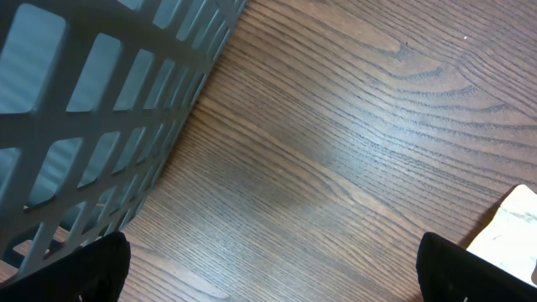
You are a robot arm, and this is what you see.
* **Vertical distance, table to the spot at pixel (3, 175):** 17.7 cm.
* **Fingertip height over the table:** 15.7 cm.
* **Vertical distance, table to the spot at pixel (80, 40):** 17.6 cm.
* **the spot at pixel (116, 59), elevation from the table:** 15.6 cm.
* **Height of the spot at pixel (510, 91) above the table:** 0.0 cm.
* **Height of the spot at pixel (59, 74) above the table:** 17.9 cm.
